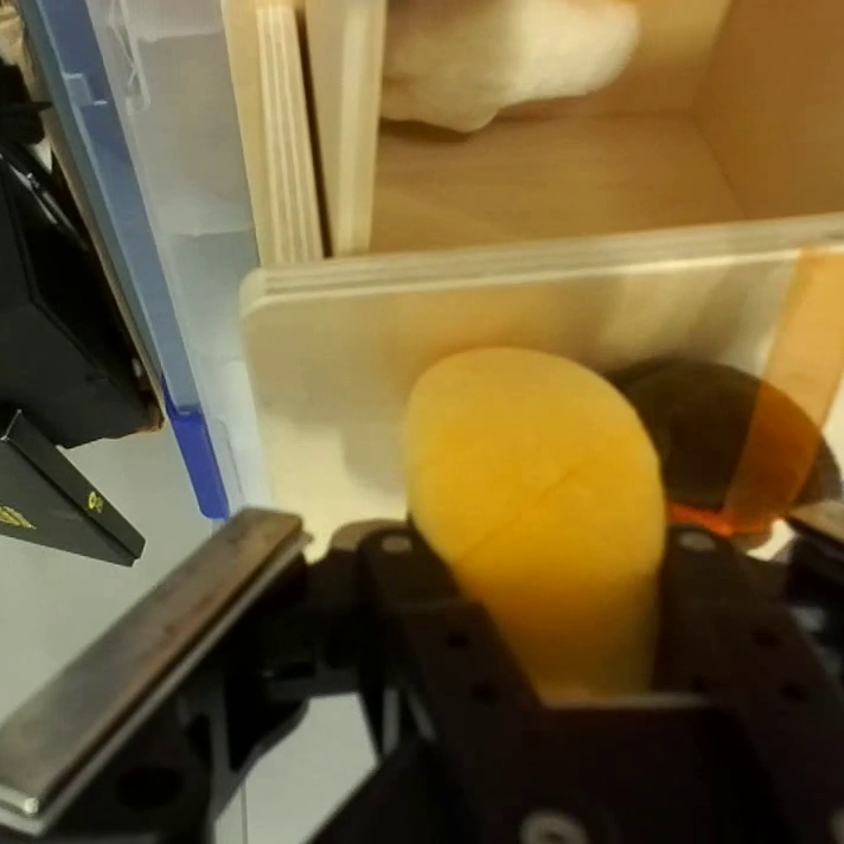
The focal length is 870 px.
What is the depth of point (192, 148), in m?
0.261
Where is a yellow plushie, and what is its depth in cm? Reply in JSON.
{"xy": [537, 504], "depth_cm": 12.8}
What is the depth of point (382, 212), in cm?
21.9
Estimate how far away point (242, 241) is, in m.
0.295
